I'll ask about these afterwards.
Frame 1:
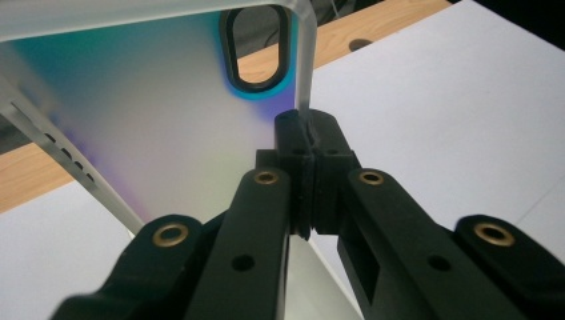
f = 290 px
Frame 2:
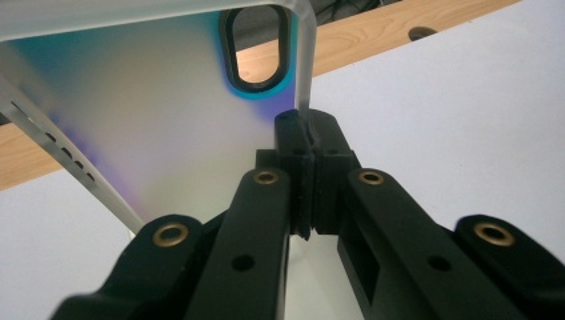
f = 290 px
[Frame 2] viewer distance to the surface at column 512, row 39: 38.2 centimeters.
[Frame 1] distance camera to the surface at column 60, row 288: 24.6 centimeters.
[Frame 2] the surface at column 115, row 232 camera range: 23.1 centimeters.
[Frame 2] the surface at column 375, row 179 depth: 8.2 centimeters.
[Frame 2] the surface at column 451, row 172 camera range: 27.4 centimeters.
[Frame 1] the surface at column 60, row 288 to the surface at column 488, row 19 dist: 70.4 centimeters.
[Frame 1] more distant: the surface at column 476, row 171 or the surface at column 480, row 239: The surface at column 476, row 171.
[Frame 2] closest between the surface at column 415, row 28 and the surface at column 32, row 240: The surface at column 32, row 240.
